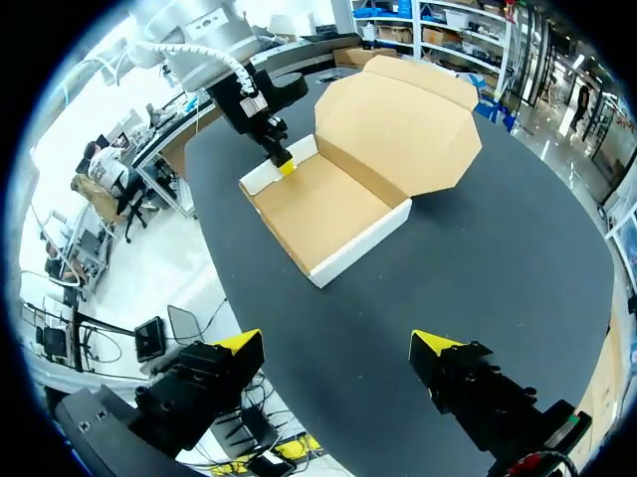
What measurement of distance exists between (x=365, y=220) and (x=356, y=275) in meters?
0.075

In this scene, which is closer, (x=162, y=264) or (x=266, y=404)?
(x=266, y=404)

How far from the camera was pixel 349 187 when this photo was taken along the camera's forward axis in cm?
29.3

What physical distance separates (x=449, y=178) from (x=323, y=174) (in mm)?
190

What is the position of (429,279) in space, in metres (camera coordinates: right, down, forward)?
(0.110, 0.029, 0.221)

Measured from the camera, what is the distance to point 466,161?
17.5 cm

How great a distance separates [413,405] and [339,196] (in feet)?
0.918

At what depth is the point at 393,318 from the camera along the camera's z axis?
0.210 m

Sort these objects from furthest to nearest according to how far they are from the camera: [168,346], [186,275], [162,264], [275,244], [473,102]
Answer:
1. [162,264]
2. [186,275]
3. [168,346]
4. [275,244]
5. [473,102]

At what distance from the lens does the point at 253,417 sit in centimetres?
67.5

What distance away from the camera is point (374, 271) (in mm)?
236

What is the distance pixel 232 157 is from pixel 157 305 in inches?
55.60

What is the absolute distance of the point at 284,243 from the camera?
26.2cm

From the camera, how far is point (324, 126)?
294 millimetres

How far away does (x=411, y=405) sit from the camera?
0.165 m

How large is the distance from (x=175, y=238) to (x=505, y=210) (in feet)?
6.233

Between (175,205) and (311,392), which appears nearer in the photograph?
(311,392)

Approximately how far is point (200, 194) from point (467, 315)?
495mm

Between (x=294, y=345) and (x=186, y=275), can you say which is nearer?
(x=294, y=345)

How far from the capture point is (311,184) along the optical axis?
306 millimetres

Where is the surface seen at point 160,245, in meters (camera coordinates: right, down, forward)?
(-1.500, -0.075, 1.358)

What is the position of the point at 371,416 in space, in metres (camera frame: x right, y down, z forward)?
(0.039, 0.168, 0.166)

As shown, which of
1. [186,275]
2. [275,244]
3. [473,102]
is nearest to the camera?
[473,102]
